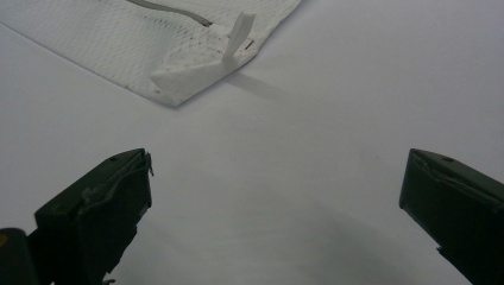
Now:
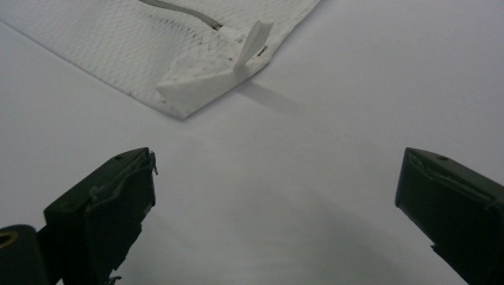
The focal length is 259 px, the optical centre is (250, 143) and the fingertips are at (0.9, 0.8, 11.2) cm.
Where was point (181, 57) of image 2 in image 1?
[173, 51]
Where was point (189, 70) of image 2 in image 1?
[181, 61]
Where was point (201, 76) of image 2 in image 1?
[192, 66]
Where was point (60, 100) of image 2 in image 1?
[60, 94]
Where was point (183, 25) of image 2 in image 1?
[176, 23]
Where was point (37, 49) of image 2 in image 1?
[39, 49]
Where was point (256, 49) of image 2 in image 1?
[241, 39]
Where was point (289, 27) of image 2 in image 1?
[275, 22]
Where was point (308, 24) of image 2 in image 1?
[293, 20]
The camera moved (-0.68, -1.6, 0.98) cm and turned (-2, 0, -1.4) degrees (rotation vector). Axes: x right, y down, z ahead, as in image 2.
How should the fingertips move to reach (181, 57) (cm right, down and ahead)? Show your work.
In image 1: (173, 51)
Lens distortion: small
Corrected for the turn = (173, 51) rotated by (2, 0, 1.4) degrees = (174, 39)
Disparity in y = 39 - 57 = -18 px
Pixels from centre = 39 - 143 = -104 px
Depth = (focal length · move down - pixels from centre · move ahead) / disparity = (259 · (-1.6) - (-104) · 0.98) / (-18) = (-414.4 - (-101.92)) / (-18) = -312.48 / (-18) = 17.4 cm
Right of the camera = (x - centre x) · depth / focal length = (181 - 250) · 17.4 / 259 = -4.6 cm
Down from the camera = (y - centre y) · depth / focal length = (57 - 143) · 17.4 / 259 = -5.8 cm
Offset = (right, down, depth) - fingertips = (-4.6, -5.8, 17.4) - (0.9, 0.8, 11.2) = (-5.5, -6.6, 6.2) cm
Is that point where the fingertips would close? no
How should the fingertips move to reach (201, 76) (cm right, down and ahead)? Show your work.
In image 1: (192, 66)
Lens distortion: small
Corrected for the turn = (192, 66) rotated by (2, 0, 1.4) degrees = (193, 55)
Disparity in y = 55 - 76 = -21 px
Pixels from centre = 55 - 143 = -88 px
Depth = (focal length · move down - pixels from centre · move ahead) / disparity = (259 · (-1.6) - (-88) · 0.98) / (-21) = (-414.4 - (-86.24)) / (-21) = -328.16 / (-21) = 15.6 cm
Right of the camera = (x - centre x) · depth / focal length = (201 - 250) · 15.6 / 259 = -3.0 cm
Down from the camera = (y - centre y) · depth / focal length = (76 - 143) · 15.6 / 259 = -4.0 cm
Offset = (right, down, depth) - fingertips = (-3.0, -4.0, 15.6) - (0.9, 0.8, 11.2) = (-3.9, -4.8, 4.4) cm
Is that point where the fingertips would close? no
